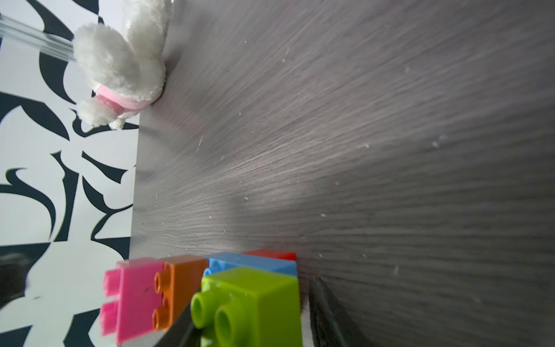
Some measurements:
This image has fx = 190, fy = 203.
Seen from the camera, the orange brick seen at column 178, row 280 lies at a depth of 9.4 cm.
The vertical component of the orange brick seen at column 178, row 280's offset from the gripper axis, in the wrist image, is 0.3 cm up.
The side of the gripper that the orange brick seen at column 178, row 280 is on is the left.
